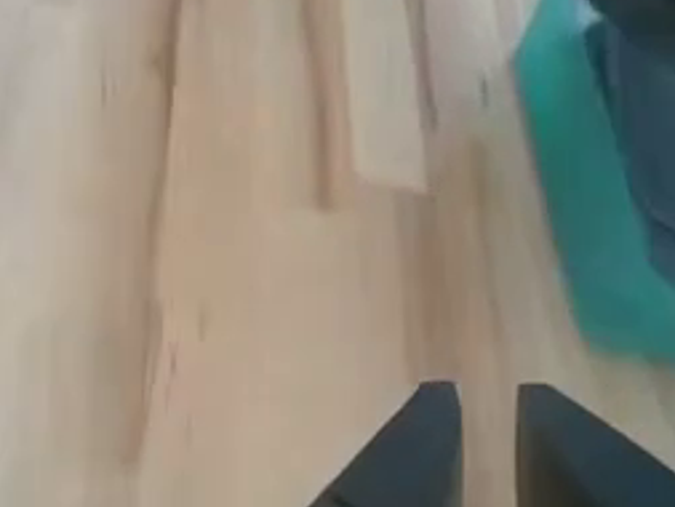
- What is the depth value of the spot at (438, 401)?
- 9.5 cm.
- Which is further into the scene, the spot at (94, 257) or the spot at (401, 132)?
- The spot at (401, 132).
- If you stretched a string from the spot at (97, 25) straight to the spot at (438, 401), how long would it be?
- 39.0 cm.
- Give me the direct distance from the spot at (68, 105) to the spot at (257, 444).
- 17.9 cm.
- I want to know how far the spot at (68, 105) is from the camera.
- 40.3 cm.
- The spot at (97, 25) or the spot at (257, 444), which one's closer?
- The spot at (257, 444).
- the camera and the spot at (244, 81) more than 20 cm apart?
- Yes.
